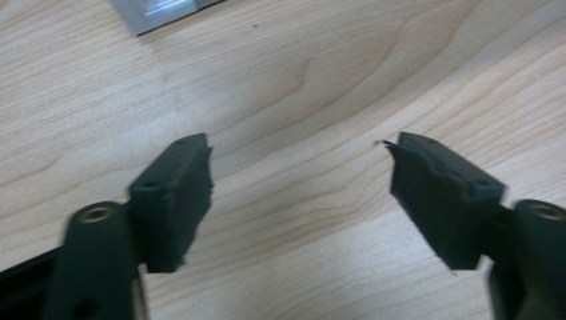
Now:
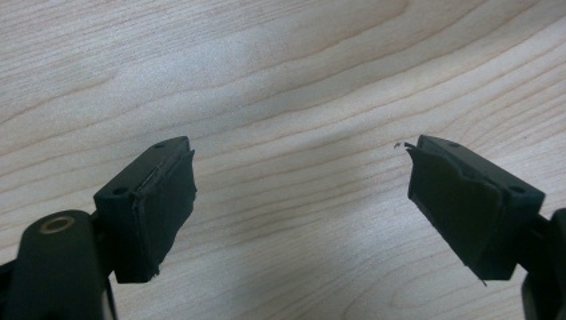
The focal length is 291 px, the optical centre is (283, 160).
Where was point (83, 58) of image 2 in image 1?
[30, 148]
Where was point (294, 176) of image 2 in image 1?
[211, 239]
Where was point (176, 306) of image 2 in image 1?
out of view
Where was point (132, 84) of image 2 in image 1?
[71, 168]
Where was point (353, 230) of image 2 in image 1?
[267, 286]
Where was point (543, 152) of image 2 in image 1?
hidden
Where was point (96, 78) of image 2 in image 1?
[40, 164]
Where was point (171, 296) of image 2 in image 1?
out of view
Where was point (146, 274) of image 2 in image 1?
on the gripper
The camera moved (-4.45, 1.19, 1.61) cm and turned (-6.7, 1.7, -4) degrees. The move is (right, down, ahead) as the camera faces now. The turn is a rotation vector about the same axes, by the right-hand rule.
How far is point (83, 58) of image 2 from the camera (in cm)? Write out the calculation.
Same point in image 1: (30, 148)
Lens distortion: small
With the camera's turn undone = (30, 148) rotated by (6.7, -1.7, 4) degrees = (13, 94)
Disparity in x = 13 − 83 = -70 px
Pixels from centre = 13 − 283 = -270 px
Depth = (focal length × move right − pixels from centre × move ahead) ÷ disparity = (291 × (-4.45) − (-270) × 1.61) ÷ (-70) = (-1294.95 − (-434.7)) ÷ (-70) = -860.25 ÷ (-70) = 12.3 cm
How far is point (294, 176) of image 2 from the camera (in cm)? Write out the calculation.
Same point in image 1: (211, 239)
Lens distortion: small
With the camera's turn undone = (211, 239) rotated by (6.7, -1.7, 4) degrees = (199, 199)
Disparity in x = 199 − 294 = -95 px
Pixels from centre = 199 − 283 = -84 px
Depth = (focal length × move right − pixels from centre × move ahead) ÷ disparity = (291 × (-4.45) − (-84) × 1.61) ÷ (-95) = (-1294.95 − (-135.24)) ÷ (-95) = -1159.71 ÷ (-95) = 12.2 cm
